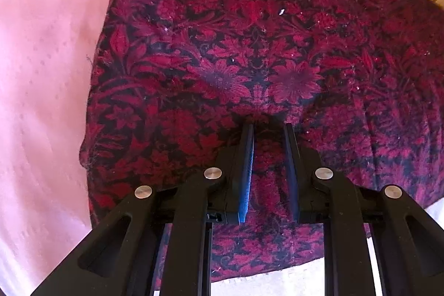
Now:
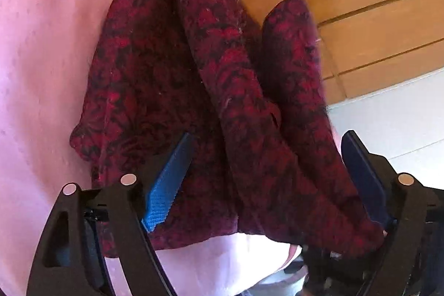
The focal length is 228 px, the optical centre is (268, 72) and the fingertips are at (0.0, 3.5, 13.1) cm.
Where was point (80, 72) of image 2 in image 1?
[83, 85]
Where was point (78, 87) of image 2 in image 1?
[81, 99]
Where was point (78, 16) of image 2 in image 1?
[76, 36]
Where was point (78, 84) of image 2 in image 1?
[81, 97]
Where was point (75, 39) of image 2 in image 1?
[76, 57]
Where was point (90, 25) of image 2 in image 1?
[90, 34]
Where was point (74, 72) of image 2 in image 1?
[77, 87]
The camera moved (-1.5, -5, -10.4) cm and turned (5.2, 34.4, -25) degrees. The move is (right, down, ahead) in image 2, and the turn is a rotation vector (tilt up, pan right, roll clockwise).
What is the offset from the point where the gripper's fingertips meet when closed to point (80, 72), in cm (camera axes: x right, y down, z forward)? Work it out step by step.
Match in image 1: (83, 85)
Lens distortion: too large to triangulate
Depth by eye ≈ 12.9 cm
Right of the camera ≈ -14.4 cm
Down from the camera ≈ 0.0 cm
From the fingertips = (right, down, depth) − fingertips = (-14.4, 0.0, 12.9) − (0.0, 3.5, 13.1) = (-14.4, -3.5, -0.2) cm
Would closing now pinch that exact spot? no
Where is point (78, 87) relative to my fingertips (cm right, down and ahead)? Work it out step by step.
Match in image 1: (81, 99)
Lens distortion: too large to triangulate
Depth by eye ≈ 12.4 cm
Right of the camera ≈ -14.1 cm
Down from the camera ≈ 1.1 cm
From the fingertips = (right, down, depth) − fingertips = (-14.1, 1.1, 12.4) − (0.0, 3.5, 13.1) = (-14.1, -2.4, -0.7) cm
Would closing now pinch that exact spot? no
